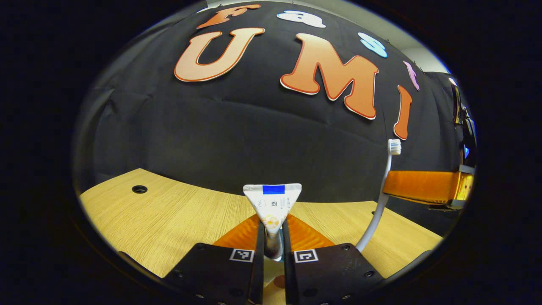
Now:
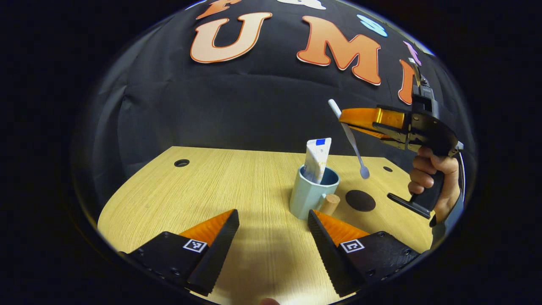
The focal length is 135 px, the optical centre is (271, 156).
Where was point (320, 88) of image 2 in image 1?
[304, 123]
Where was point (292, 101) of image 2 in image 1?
[268, 137]
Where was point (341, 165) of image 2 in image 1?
[322, 215]
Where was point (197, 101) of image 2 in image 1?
[169, 124]
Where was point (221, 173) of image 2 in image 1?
[173, 211]
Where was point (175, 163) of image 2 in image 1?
[133, 188]
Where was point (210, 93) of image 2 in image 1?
[182, 117]
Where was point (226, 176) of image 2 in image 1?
[177, 216]
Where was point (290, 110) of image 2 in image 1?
[265, 148]
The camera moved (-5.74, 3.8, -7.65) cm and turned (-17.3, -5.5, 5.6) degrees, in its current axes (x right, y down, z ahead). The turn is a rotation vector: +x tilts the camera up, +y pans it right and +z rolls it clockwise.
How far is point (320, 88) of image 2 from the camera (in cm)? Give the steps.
Match in image 1: (304, 123)
Lens distortion: too large to triangulate
Depth ≈ 40.6 cm
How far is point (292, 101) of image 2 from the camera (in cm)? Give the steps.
Match in image 1: (268, 137)
Lens distortion: too large to triangulate
Depth ≈ 43.8 cm
